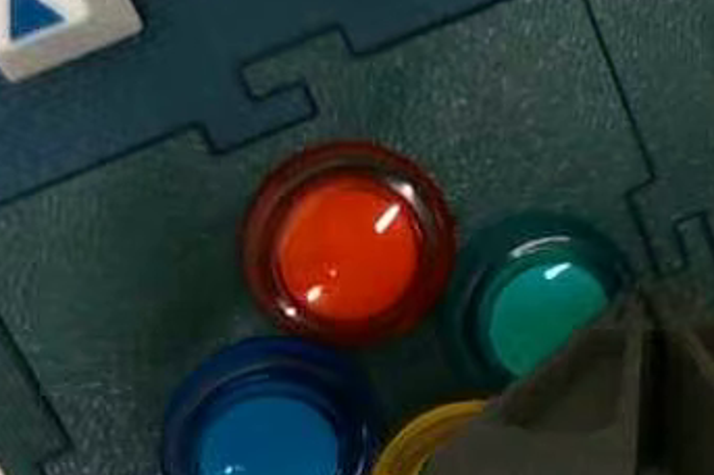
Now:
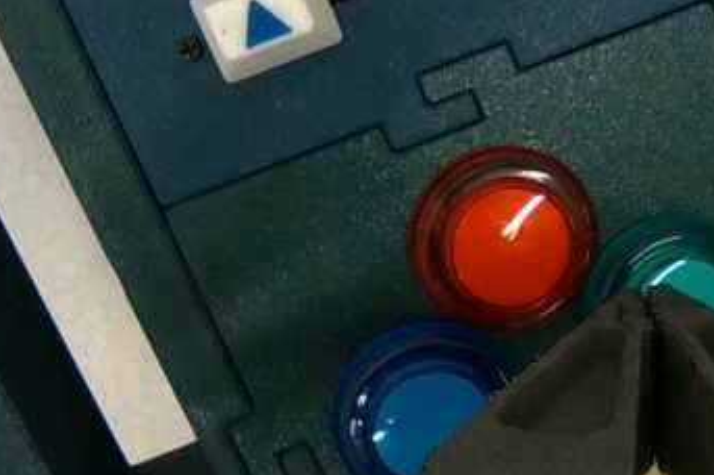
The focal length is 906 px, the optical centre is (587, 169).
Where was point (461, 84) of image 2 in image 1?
[289, 75]
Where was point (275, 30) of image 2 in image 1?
[44, 18]
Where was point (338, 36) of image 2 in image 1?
[135, 25]
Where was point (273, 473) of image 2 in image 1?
out of view
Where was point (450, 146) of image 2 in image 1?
[280, 145]
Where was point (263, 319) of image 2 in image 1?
[74, 344]
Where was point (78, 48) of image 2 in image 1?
out of view
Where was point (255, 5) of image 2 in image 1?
out of view
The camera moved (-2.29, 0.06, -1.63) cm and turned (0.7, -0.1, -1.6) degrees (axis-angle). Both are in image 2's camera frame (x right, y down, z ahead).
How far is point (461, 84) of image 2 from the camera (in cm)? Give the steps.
Match in image 1: (289, 75)
Lens distortion: small
With the camera's turn undone = (289, 75) rotated by (-0.7, 0.1, 1.6) degrees = (294, 78)
Parallax in x = 294 - 461 = -167 px
Pixels from centre = 294 - 587 = -293 px
Depth = (focal length × move right - pixels from centre × move ahead) / parallax = (906 × (-2.29) - (-293) × (-1.63)) / (-167) = (-2074.74 - 477.59) / (-167) = -2552.33 / (-167) = 15.3 cm
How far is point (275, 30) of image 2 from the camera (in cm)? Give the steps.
Match in image 1: (44, 18)
Lens distortion: small
With the camera's turn undone = (44, 18) rotated by (-0.7, 0.1, 1.6) degrees = (52, 14)
Parallax in x = 52 - 275 = -223 px
Pixels from centre = 52 - 587 = -535 px
Depth = (focal length × move right - pixels from centre × move ahead) / parallax = (906 × (-2.29) - (-535) × (-1.63)) / (-223) = (-2074.74 - 872.05) / (-223) = -2946.79 / (-223) = 13.2 cm
